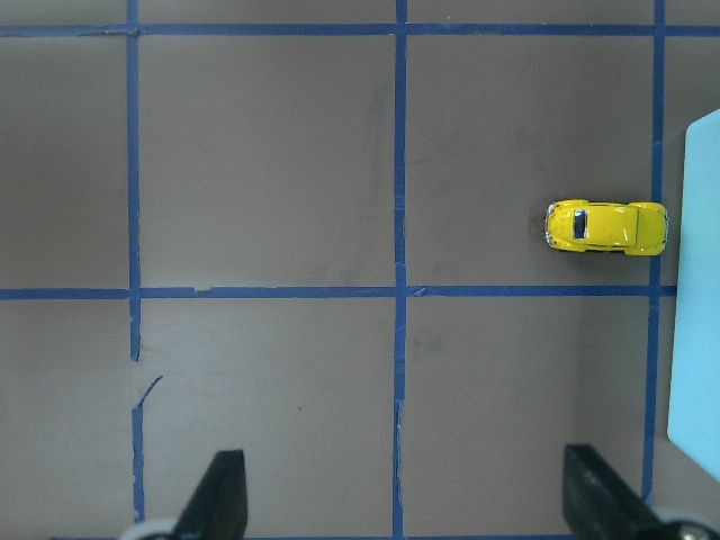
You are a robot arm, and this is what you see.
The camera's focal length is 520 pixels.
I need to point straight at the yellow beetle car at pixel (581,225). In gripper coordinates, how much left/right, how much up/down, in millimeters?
Shift 176 millimeters right and 70 millimeters up.
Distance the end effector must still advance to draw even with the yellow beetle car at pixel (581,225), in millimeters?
It's 298 millimeters.
